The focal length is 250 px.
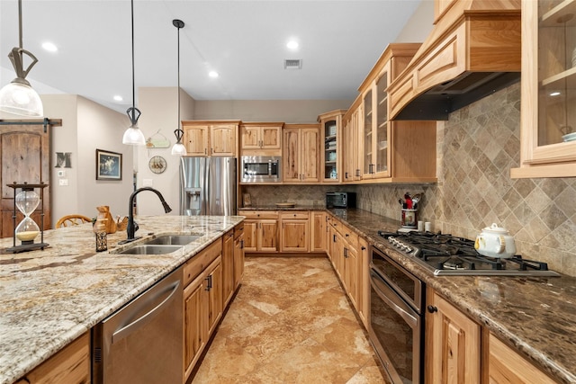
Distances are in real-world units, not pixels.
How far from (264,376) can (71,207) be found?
204 inches

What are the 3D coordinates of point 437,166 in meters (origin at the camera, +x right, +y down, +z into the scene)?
(1.27, -0.21, 2.15)

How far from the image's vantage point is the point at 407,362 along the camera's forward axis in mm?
1264

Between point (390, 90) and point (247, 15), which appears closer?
point (390, 90)

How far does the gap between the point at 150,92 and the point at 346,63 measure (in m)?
3.39

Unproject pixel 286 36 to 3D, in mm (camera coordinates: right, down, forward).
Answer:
(-16, -1829, 2994)

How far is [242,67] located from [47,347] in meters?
3.86

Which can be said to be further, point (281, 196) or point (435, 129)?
point (281, 196)

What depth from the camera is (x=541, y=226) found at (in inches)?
49.1

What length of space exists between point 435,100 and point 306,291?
2371 mm

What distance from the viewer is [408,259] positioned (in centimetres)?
130

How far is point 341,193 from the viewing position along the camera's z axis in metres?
4.48

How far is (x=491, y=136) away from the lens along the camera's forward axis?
158 cm

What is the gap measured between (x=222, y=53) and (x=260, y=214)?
251cm

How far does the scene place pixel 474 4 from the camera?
3.72ft

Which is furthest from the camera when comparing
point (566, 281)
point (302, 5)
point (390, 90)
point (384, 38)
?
point (384, 38)

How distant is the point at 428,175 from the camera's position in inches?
86.1

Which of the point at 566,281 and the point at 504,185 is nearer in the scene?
the point at 566,281

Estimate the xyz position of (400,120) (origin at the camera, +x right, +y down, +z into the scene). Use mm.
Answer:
(894, -574, 2033)

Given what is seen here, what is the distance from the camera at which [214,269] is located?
2023mm

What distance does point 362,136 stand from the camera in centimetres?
304

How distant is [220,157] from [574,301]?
4.22 meters

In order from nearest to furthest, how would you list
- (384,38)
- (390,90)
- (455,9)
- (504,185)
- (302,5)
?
(455,9) → (504,185) → (390,90) → (302,5) → (384,38)
